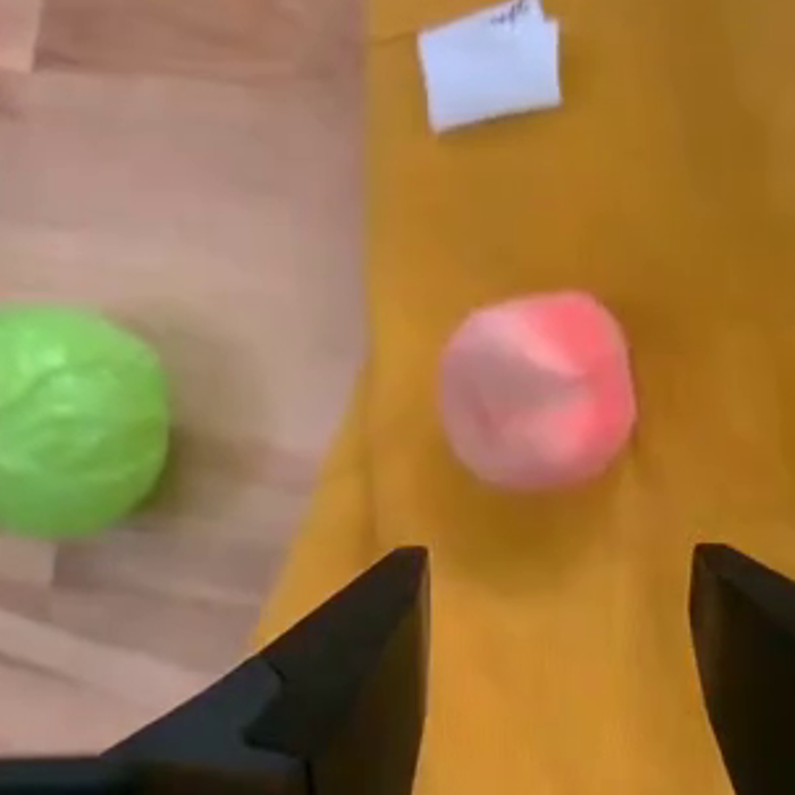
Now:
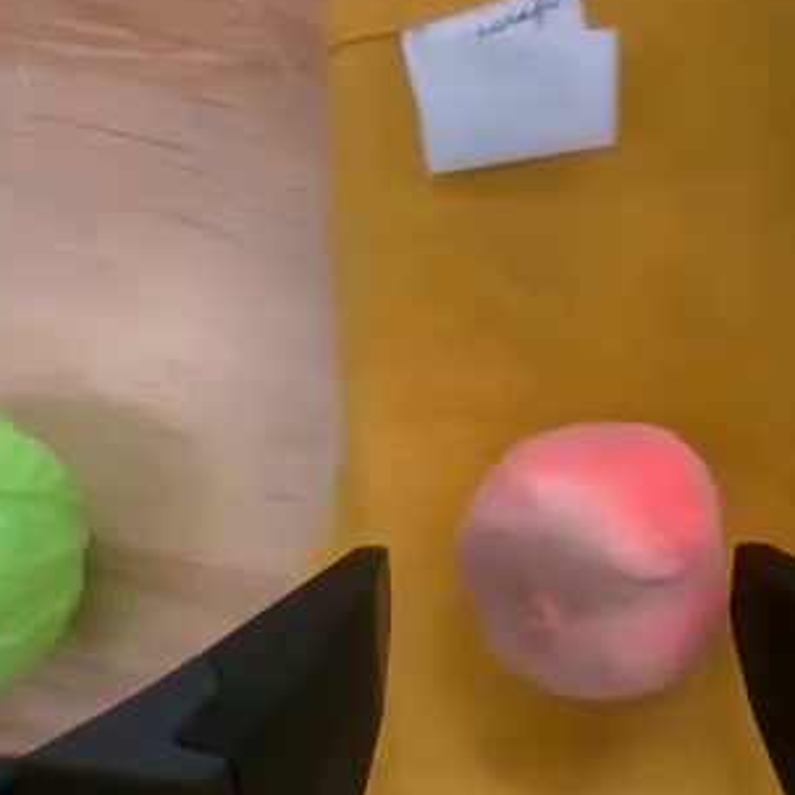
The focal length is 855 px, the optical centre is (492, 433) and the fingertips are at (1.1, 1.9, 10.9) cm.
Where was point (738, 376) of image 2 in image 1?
[645, 266]
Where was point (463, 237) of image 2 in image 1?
[456, 176]
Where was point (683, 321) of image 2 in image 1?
[608, 229]
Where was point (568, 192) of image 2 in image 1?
[529, 141]
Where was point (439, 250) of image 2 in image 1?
[439, 186]
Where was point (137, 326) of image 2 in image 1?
[218, 264]
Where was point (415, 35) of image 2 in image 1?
[428, 35]
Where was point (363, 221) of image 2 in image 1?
[386, 168]
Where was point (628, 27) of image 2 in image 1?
[567, 21]
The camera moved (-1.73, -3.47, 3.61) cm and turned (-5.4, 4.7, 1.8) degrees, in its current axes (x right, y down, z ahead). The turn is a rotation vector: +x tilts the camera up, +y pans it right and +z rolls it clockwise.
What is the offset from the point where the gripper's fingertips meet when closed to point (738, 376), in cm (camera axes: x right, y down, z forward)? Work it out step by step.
In image 1: (645, 266)
Lens distortion: small
Corrected for the turn = (645, 266) rotated by (5.4, -4.7, -1.8) degrees = (570, 179)
Parallax in y = 179 - 376 = -197 px
Pixels from centre = 179 - 433 = -254 px
Depth = (focal length * move down - pixels from centre * move ahead) / parallax = (855 * (-3.47) - (-254) * 3.61) / (-197) = (-2966.85 - (-916.94)) / (-197) = -2049.91 / (-197) = 10.4 cm
Right of the camera = (x - centre x) * depth / focal length = (738 - 492) * 10.4 / 855 = 3.0 cm
Down from the camera = (y - centre y) * depth / focal length = (376 - 433) * 10.4 / 855 = -0.7 cm
From the fingertips = (right, down, depth) - fingertips = (3.0, -0.7, 10.4) - (1.1, 1.9, 10.9) = (1.9, -2.6, -0.5) cm
Would closing now pinch that exact spot? no
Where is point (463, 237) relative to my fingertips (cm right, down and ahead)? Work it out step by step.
In image 1: (456, 176)
Lens distortion: small
Corrected for the turn = (456, 176) rotated by (5.4, -4.7, -1.8) degrees = (373, 85)
Parallax in y = 85 - 237 = -152 px
Pixels from centre = 85 - 433 = -348 px
Depth = (focal length * move down - pixels from centre * move ahead) / parallax = (855 * (-3.47) - (-348) * 3.61) / (-152) = (-2966.85 - (-1256.28)) / (-152) = -1710.57 / (-152) = 11.3 cm
Right of the camera = (x - centre x) * depth / focal length = (463 - 492) * 11.3 / 855 = -0.4 cm
Down from the camera = (y - centre y) * depth / focal length = (237 - 433) * 11.3 / 855 = -2.6 cm
From the fingertips = (right, down, depth) - fingertips = (-0.4, -2.6, 11.3) - (1.1, 1.9, 10.9) = (-1.5, -4.5, 0.4) cm
Would closing now pinch that exact spot? no
